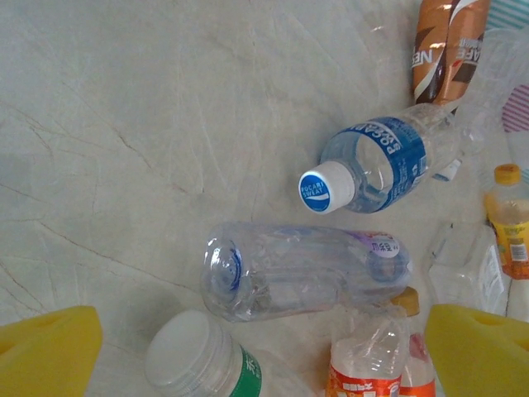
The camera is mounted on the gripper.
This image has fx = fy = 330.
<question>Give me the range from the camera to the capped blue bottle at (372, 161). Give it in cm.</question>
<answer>20.8 cm</answer>
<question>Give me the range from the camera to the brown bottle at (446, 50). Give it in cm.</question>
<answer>29.6 cm</answer>
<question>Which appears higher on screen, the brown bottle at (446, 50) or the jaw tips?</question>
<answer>The brown bottle at (446, 50)</answer>
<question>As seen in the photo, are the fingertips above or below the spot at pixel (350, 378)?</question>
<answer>Above</answer>
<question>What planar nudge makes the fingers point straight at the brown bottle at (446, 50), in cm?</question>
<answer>Right by 17.2 cm, then up by 6.6 cm</answer>
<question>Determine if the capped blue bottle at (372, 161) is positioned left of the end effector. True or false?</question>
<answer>False</answer>
